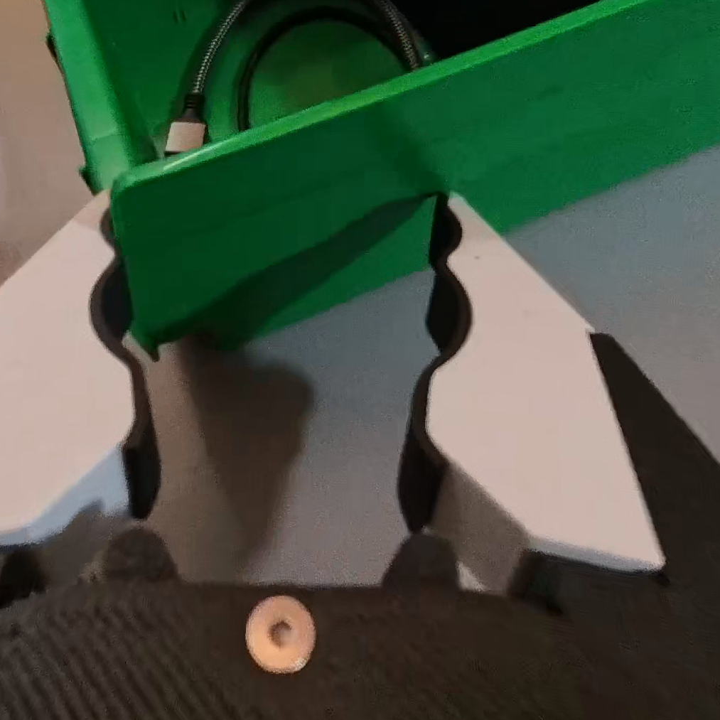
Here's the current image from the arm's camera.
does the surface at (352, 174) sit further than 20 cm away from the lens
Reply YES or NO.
NO
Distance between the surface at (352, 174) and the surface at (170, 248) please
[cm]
Just about 4.2 cm.
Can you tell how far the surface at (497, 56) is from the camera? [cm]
The camera is 10.2 cm from the surface at (497, 56).
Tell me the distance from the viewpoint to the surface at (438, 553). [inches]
About 2.6 in from the camera.
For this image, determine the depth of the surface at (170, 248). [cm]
Close to 11.7 cm.
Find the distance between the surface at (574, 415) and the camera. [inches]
The camera is 3.2 in from the surface at (574, 415).
